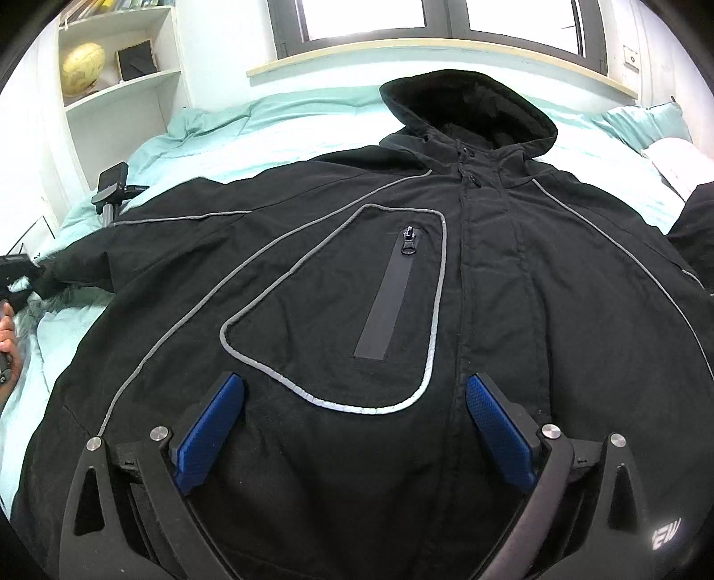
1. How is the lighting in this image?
The room is brightly lit, and the windows look washed out to white.
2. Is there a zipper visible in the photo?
Yes, there is.
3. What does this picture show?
A black hooded jacket with pale piping is spread out on a bed with a mint and white cover, with two blue-padded grippers in front of it and windows and a shelf behind.
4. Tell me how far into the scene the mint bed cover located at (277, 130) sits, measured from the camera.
54.5 cm
